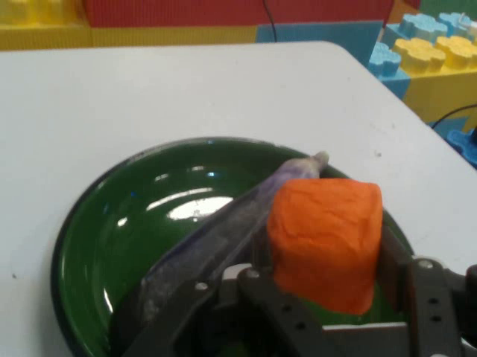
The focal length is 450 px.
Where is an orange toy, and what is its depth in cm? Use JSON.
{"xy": [326, 241], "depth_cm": 16.3}
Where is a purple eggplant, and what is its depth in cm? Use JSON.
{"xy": [216, 238], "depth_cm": 27.0}
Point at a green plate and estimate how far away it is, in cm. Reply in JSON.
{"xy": [82, 245], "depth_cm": 27.6}
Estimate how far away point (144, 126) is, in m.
0.41
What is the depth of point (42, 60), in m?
0.47
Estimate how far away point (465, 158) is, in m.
0.85
